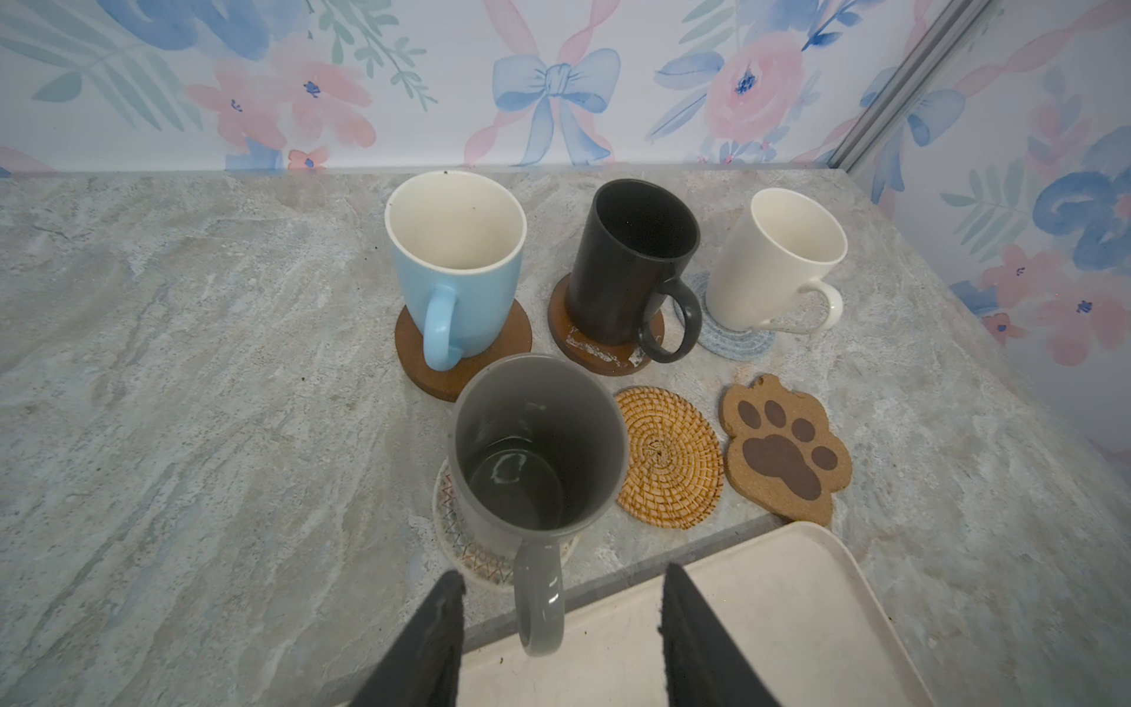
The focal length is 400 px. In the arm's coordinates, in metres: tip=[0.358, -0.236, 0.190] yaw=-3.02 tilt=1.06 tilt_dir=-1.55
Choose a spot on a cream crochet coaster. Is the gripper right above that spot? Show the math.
Cream crochet coaster: at (456, 538)
Spot straight below the gripper: (515, 616)
Gap right in the picture ≈ -0.032 m
Gap up in the picture ≈ 0.045 m
Picture right, in the arm's axes = (cos(yaw), sin(yaw)) = (cos(-3.02), sin(-3.02)) = (-0.993, -0.121)
Picture up, in the arm's axes = (-sin(yaw), cos(yaw)) = (0.121, -0.993)
Move = gap right × picture right + gap up × picture up = -0.032 × (-0.993, -0.121) + 0.045 × (0.121, -0.993) = (0.037, -0.041) m
New position = tip + move = (0.358, -0.236) + (0.037, -0.041) = (0.395, -0.277) m
Length of the move = √(0.037² + (-0.041)²) = 0.055 m
Lined up (within 0.02 m)? 0.055 ≥ 0.02, so no
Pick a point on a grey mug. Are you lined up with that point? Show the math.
Grey mug: at (538, 440)
Spot straight below the gripper: (515, 616)
Gap right in the picture ≈ 0.015 m
Gap up in the picture ≈ 0.098 m
Picture right, in the arm's axes = (cos(yaw), sin(yaw)) = (cos(-3.02), sin(-3.02)) = (-0.993, -0.121)
Picture up, in the arm's axes = (-sin(yaw), cos(yaw)) = (0.121, -0.993)
Move = gap right × picture right + gap up × picture up = 0.015 × (-0.993, -0.121) + 0.098 × (0.121, -0.993) = (-0.003, -0.099) m
New position = tip + move = (0.358, -0.236) + (-0.003, -0.099) = (0.355, -0.335) m
Length of the move = √((-0.003)² + (-0.099)²) = 0.099 m
Lined up (within 0.02 m)? 0.099 ≥ 0.02, so no
